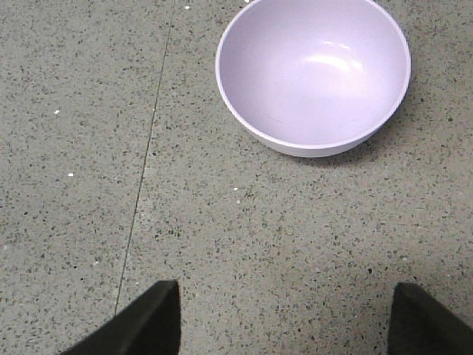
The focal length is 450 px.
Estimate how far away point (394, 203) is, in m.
0.334
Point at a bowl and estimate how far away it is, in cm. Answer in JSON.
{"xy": [313, 72], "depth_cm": 36.0}
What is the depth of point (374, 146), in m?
0.350
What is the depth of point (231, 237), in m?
0.329
